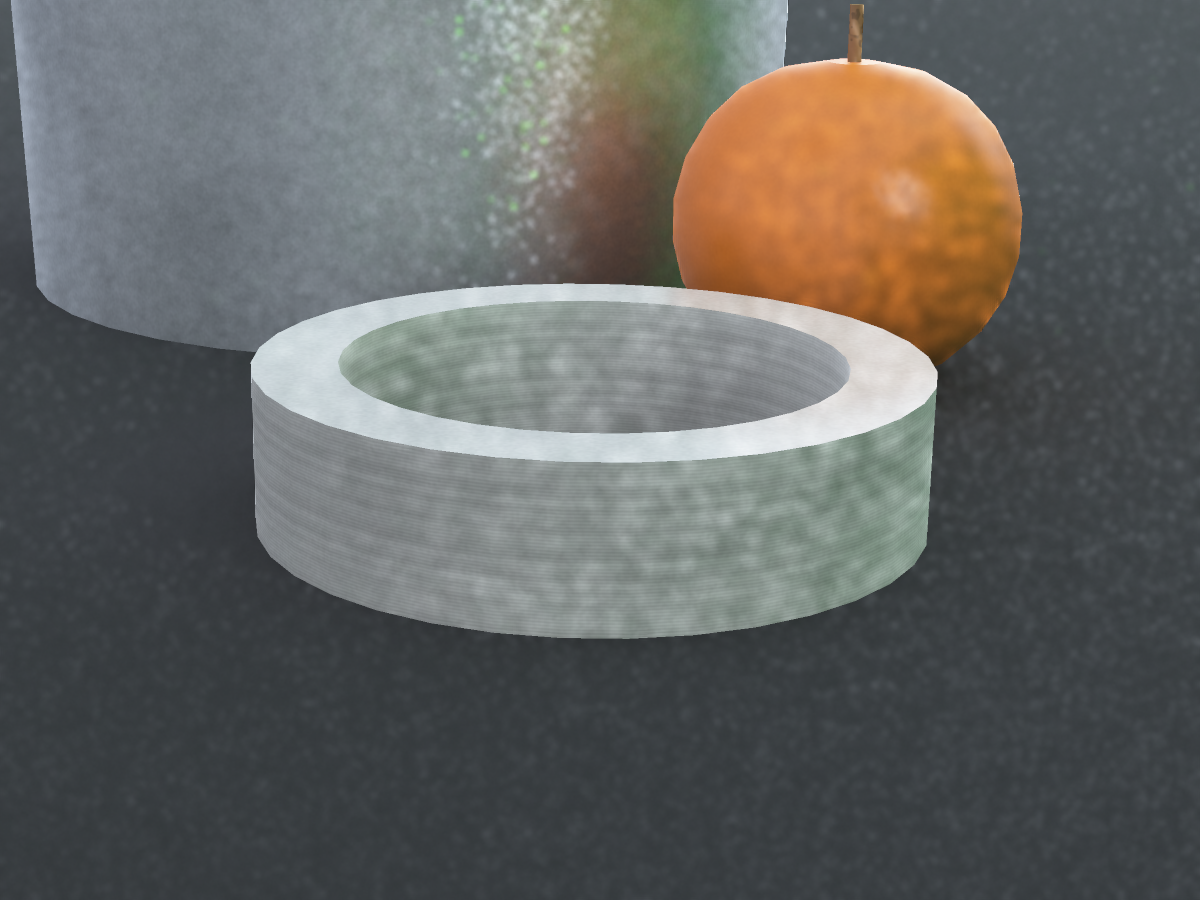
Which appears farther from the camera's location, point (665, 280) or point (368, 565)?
point (665, 280)

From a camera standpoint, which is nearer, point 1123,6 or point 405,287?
point 405,287

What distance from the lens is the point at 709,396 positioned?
355mm

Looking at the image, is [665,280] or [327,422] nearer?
[327,422]

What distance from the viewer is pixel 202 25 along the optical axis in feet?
1.300

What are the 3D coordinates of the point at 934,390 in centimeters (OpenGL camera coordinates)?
(4.8, 0.9, -30.6)

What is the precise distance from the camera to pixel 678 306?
0.353m

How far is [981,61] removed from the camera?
0.877 meters

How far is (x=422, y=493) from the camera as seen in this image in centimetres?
27.8

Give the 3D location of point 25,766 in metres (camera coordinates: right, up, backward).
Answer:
(-0.064, -0.035, -0.240)

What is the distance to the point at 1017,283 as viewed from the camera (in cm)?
48.3

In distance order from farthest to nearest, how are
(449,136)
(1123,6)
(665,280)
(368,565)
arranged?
1. (1123,6)
2. (665,280)
3. (449,136)
4. (368,565)

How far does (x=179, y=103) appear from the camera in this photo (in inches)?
15.89

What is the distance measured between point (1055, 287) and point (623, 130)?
0.398ft

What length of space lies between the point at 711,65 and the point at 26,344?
145 mm

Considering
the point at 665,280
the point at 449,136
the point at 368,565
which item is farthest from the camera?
the point at 665,280

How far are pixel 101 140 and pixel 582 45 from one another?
3.79 inches

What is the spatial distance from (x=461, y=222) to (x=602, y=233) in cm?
2.9

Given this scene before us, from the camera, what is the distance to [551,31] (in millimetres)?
398

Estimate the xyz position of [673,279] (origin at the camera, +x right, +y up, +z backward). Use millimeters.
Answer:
(15, 34, -431)

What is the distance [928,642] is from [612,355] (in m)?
0.098

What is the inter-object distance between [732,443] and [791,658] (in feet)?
0.095

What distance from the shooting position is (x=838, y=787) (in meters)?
0.238
